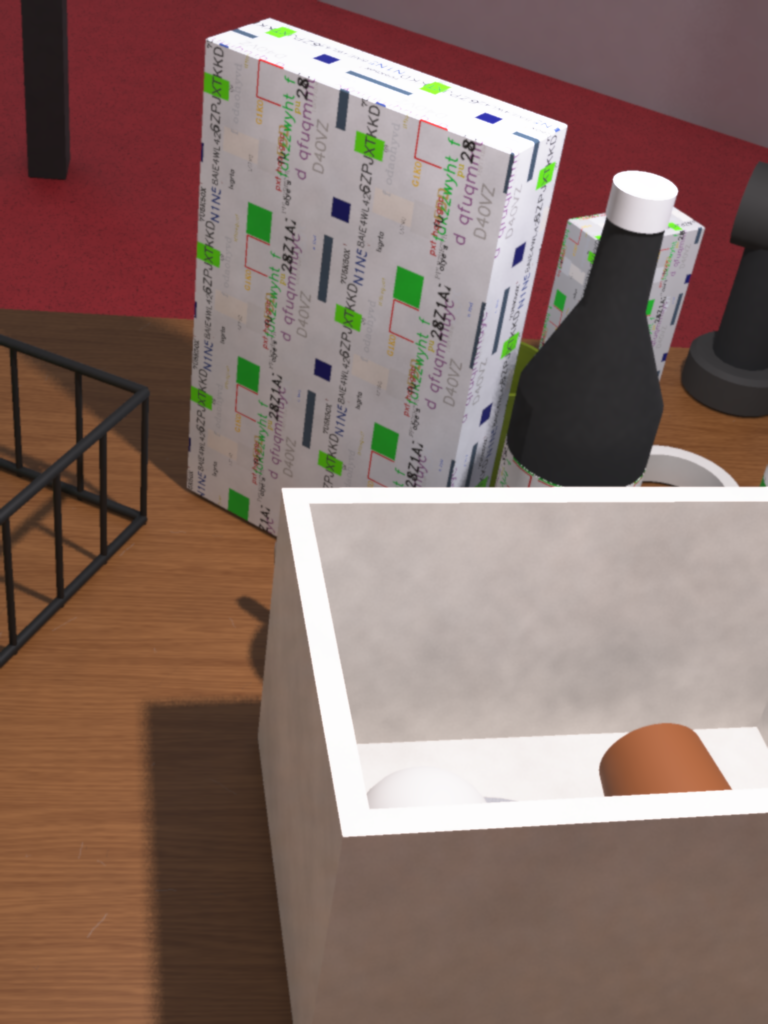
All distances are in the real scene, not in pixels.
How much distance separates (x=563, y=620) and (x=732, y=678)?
0.391 feet

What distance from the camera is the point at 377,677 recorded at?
27.20 inches

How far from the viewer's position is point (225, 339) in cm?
79.8

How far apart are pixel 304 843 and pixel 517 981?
0.340 feet

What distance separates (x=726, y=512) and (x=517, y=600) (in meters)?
0.11

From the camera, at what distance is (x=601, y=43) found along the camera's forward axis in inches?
144.85

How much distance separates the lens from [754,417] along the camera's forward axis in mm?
1052

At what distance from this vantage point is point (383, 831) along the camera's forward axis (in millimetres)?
468

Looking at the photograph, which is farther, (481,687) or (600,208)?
(600,208)

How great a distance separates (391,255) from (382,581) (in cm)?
17.6

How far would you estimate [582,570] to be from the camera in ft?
2.19

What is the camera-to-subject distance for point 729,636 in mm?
717

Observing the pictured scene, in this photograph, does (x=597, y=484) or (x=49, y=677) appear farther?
(x=49, y=677)

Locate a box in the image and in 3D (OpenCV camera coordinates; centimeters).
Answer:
(355, 271), at (-1.5, -13.0, 71.7)

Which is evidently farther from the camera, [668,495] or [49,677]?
[49,677]

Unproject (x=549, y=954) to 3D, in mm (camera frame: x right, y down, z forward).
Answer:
(67, 178, 534)

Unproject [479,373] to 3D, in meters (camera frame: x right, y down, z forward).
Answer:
(0.051, -0.075, 0.714)

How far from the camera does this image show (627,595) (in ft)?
2.24
